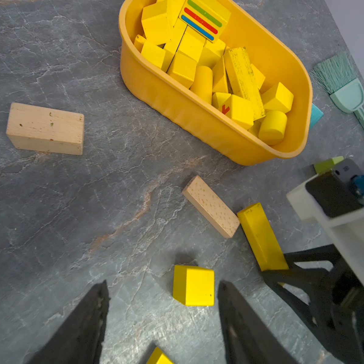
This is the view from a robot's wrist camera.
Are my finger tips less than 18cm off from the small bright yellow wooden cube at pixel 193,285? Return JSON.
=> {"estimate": true}
